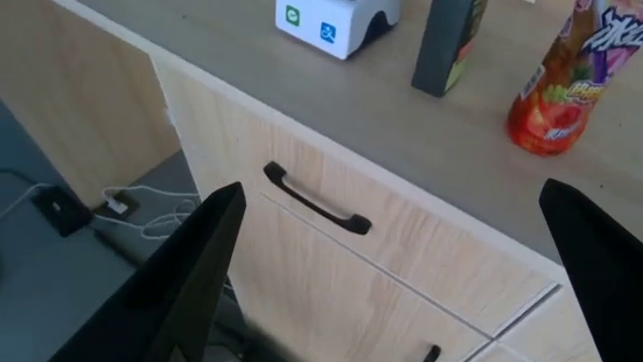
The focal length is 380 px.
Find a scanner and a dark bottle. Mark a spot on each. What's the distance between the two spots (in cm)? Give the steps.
Scanner: pixel (333, 20), depth: about 35.8 cm
Dark bottle: pixel (448, 46), depth: about 32.9 cm
Offset in the image plane: about 10.9 cm
Depth offset = 35.8 - 32.9 = 2.9 cm
Straight-line distance = sqrt(offset in the image plane^2 + depth offset^2) = sqrt(10.9^2 + 2.9^2) = 11.3 cm
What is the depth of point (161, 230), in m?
1.339
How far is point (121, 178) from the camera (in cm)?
136.8
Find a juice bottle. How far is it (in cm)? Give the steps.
Pixel: (573, 79)
Edges: (554, 38), (610, 81)
Size in pixels = sqrt((610 - 554)^2 + (81 - 38)^2) = 71 px
Real size: about 4.8 cm
Depth = focal length * real size / size in pixels = 380 * 4.8 / 71 = 25.7 cm
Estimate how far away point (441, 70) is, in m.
0.349
